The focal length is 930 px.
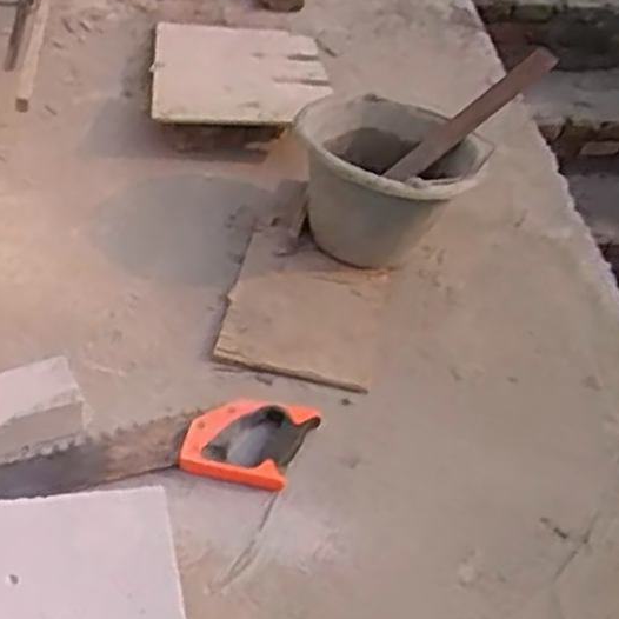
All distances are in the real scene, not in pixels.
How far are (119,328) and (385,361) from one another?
352mm

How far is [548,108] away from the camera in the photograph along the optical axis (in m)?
2.43

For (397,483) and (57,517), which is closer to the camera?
(57,517)

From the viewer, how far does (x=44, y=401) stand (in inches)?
40.28

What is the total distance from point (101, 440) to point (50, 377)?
96 millimetres

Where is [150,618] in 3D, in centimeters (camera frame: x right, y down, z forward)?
(-14.5, 28.2, 82.3)

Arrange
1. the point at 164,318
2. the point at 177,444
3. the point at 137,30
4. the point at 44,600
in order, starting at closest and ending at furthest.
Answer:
the point at 44,600
the point at 177,444
the point at 164,318
the point at 137,30

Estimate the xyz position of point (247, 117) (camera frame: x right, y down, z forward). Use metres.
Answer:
(-0.102, -0.309, 1.509)

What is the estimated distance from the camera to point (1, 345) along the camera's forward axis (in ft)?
3.80

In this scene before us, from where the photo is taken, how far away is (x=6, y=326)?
3.883ft

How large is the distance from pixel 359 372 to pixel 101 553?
449 mm

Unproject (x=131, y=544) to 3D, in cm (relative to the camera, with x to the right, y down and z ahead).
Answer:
(-17.3, 22.9, 88.0)

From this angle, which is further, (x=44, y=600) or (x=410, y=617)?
(x=410, y=617)

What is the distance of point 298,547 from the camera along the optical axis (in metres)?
0.99

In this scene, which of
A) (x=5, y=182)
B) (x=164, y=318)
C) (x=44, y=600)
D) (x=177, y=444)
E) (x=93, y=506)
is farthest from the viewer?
(x=5, y=182)

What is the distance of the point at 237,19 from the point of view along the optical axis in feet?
6.44

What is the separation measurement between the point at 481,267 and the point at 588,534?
0.46 metres

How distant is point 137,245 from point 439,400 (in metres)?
0.49

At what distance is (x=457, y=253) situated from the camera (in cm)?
138.3

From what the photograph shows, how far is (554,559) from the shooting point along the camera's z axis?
102.3 centimetres

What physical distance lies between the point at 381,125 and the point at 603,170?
1198 mm

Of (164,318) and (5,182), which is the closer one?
(164,318)

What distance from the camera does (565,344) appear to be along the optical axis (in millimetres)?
1252
